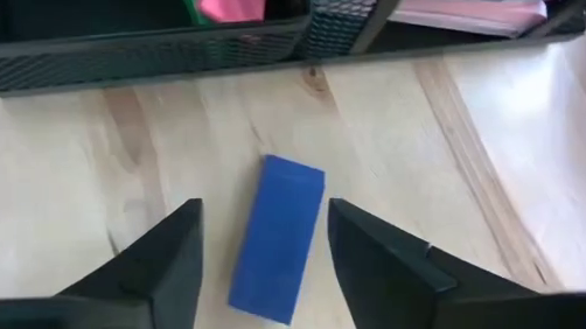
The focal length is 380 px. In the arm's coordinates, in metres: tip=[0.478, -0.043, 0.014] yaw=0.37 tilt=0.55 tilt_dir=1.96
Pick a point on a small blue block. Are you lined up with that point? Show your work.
Small blue block: at (278, 237)
Spot straight below the gripper: (272, 214)
Offset right in the image ≈ 0.002 m
Offset up in the image ≈ -0.007 m
Image right, in the arm's axes = (cos(yaw), sin(yaw)) = (cos(0.37), sin(0.37)) = (0.932, 0.362)
Image up, in the arm's axes = (-sin(yaw), cos(yaw)) = (-0.362, 0.932)
Move = offset right * image right + offset up * image up = 0.002 * (0.932, 0.362) + (-0.007) * (-0.362, 0.932) = (0.004, -0.006) m
Goal = tip + move = (0.478, -0.043) + (0.004, -0.006) = (0.482, -0.049) m
Distance to move = sqrt(0.004^2 + (-0.006)^2) = 0.007 m
Lined up (within 0.02 m)? 0.007 < 0.02, so yes
